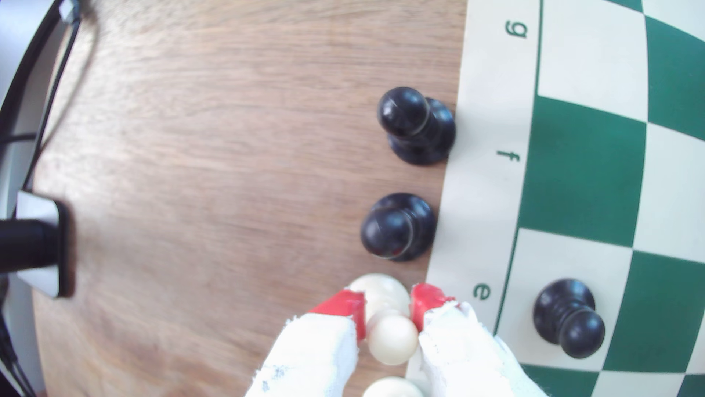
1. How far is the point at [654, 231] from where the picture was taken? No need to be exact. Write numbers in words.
One hundred eight millimetres.
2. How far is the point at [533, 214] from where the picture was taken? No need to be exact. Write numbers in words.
One hundred seventeen millimetres.
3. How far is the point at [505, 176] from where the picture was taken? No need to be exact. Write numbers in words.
One hundred eighteen millimetres.
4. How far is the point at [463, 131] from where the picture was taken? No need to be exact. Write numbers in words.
One hundred twenty-one millimetres.
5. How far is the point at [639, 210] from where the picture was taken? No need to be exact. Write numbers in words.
One hundred nine millimetres.
